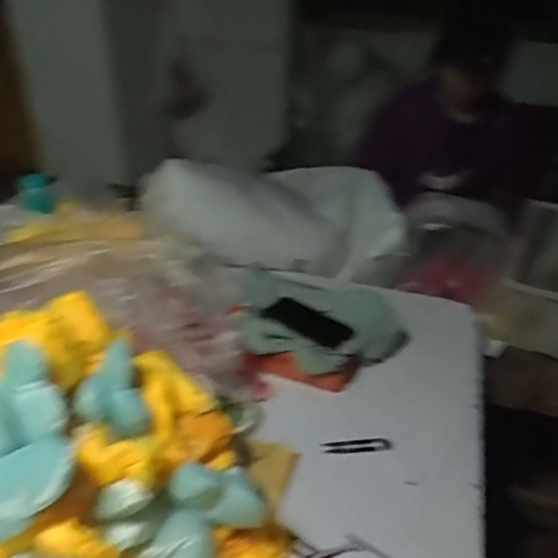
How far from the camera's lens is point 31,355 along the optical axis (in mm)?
582

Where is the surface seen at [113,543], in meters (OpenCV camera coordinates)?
(-0.161, 0.258, 0.538)

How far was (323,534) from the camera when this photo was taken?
75.8cm

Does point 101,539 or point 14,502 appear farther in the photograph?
point 101,539

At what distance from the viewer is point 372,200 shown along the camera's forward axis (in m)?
1.271

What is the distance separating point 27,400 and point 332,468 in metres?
0.447

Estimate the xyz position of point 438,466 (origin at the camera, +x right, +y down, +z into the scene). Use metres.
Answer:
(0.232, 0.273, 0.804)

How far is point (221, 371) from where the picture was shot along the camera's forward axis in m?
0.849

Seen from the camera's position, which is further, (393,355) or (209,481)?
(393,355)

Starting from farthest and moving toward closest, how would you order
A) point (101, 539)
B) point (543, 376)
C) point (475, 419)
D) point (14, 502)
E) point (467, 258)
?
1. point (467, 258)
2. point (543, 376)
3. point (475, 419)
4. point (101, 539)
5. point (14, 502)

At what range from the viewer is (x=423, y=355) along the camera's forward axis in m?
0.979

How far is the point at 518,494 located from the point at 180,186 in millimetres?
1135

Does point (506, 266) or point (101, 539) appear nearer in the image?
point (101, 539)

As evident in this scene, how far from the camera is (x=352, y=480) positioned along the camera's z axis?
79.3 cm

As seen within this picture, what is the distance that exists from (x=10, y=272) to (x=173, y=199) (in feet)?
1.457

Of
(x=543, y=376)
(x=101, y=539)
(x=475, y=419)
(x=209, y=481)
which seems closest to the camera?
(x=101, y=539)

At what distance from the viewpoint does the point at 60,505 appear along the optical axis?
521 mm

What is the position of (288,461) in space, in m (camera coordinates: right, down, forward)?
(0.014, 0.267, 0.809)

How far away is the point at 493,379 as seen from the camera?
1.117 meters

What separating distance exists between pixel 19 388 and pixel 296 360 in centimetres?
45.8

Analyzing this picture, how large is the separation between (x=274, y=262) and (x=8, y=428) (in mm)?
783

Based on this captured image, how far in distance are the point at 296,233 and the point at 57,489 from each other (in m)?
0.839

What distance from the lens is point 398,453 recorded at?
81.8 cm
